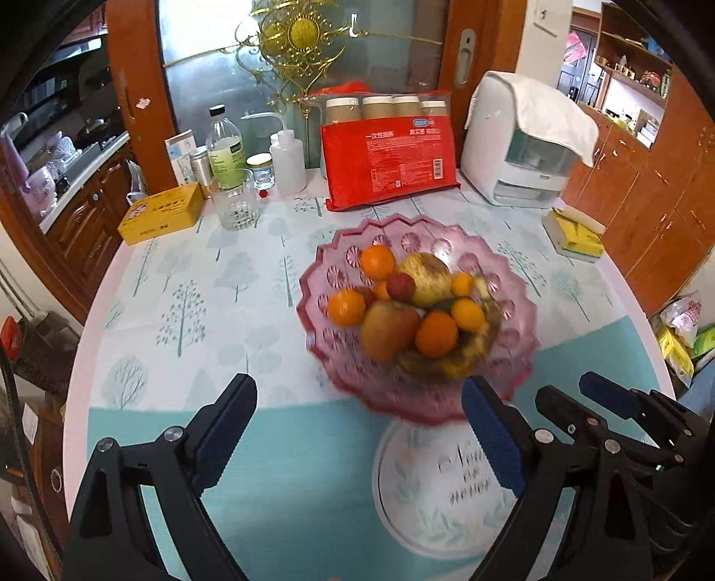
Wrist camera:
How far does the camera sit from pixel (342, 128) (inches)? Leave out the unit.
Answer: 14.7
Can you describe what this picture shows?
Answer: A robot gripper reaches over a dining table with a patterned cloth, a bowl of mixed fruit, and various bottles, packages and a white appliance near the back.
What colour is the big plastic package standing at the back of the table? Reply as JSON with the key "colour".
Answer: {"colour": "red"}
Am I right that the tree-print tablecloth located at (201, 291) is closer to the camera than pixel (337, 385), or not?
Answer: No
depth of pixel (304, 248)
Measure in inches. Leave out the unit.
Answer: 16.5
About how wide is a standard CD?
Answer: A standard CD is 12 centimetres across.
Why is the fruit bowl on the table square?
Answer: The fruit bowl isn't square; it is round with a scalloped edge.
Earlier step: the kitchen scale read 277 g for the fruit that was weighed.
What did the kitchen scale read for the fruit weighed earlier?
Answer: The kitchen scale read 277 g.
